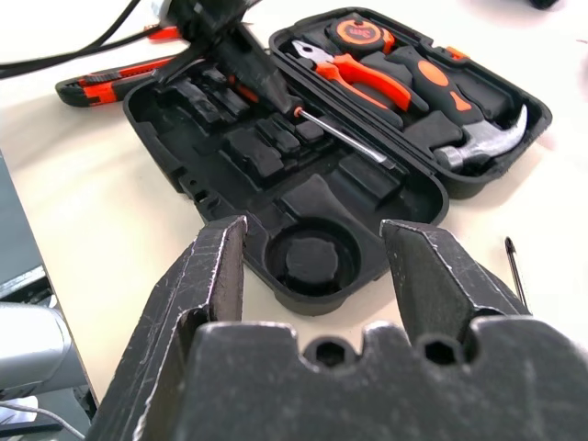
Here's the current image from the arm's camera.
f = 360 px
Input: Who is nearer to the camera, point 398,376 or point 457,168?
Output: point 398,376
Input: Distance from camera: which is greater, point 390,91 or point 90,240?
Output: point 390,91
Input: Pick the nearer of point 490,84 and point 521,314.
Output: point 521,314
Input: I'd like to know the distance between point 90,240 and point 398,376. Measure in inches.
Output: 9.6 in
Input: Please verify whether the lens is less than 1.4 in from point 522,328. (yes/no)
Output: no
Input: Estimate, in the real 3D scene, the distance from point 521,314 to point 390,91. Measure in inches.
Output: 11.3 in
